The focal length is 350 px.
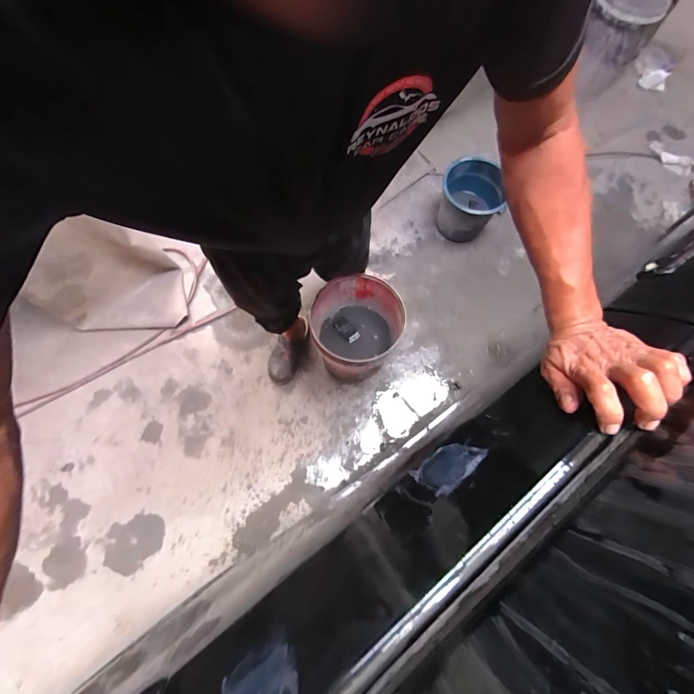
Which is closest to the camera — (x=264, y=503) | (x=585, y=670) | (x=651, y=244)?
(x=585, y=670)

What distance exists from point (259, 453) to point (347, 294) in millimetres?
635

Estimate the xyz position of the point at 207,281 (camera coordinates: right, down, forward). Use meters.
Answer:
(-0.575, -0.269, 1.432)

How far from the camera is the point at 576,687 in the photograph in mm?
184

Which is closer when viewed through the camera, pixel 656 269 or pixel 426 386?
pixel 656 269

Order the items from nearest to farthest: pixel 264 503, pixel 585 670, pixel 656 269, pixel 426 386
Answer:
pixel 585 670
pixel 656 269
pixel 264 503
pixel 426 386

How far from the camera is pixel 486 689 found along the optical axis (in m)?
0.209

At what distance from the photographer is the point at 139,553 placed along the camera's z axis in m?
1.116

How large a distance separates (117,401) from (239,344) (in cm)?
47.7

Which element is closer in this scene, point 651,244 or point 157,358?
point 157,358

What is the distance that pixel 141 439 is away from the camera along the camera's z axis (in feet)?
4.013

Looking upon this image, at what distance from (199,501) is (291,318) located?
69.4 centimetres

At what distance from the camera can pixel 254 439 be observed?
123.0 cm

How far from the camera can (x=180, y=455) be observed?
121.0 centimetres

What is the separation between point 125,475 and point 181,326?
55.6 cm

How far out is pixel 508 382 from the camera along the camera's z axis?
1.280m

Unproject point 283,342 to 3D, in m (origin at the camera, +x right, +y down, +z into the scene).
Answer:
(-0.232, -0.017, 1.272)

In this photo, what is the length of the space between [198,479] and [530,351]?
4.206ft

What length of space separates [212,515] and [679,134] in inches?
109.48

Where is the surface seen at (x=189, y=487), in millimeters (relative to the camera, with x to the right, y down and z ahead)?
(-540, 480, 1186)

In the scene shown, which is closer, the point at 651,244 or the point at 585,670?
the point at 585,670

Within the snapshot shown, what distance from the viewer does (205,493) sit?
1179mm

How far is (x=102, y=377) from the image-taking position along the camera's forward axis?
49.83 inches
